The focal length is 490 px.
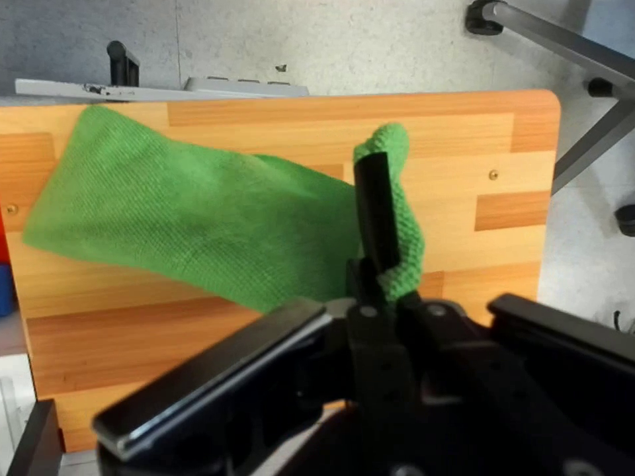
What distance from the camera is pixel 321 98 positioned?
0.336 meters

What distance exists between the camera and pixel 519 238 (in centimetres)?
40.3

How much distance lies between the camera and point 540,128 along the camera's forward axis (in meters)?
0.379

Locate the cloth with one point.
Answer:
(192,211)

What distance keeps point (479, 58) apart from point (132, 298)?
878 millimetres

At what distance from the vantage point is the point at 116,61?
43.1cm

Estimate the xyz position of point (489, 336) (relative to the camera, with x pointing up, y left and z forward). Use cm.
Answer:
(-2.6, -4.5, 12.8)

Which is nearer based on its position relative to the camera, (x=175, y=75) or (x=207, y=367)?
(x=207, y=367)

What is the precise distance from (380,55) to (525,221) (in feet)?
2.026

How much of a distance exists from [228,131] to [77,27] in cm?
61.7

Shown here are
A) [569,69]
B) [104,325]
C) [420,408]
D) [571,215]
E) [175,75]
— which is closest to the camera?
[420,408]

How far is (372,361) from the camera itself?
103 mm

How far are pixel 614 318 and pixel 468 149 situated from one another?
113.4 cm

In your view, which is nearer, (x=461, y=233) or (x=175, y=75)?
(x=461, y=233)

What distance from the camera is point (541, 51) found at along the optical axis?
100.9 cm

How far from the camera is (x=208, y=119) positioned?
12.59 inches

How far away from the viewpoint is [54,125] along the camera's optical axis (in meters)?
0.290

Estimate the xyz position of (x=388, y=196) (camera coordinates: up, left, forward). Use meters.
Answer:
(0.014, -0.024, 0.163)
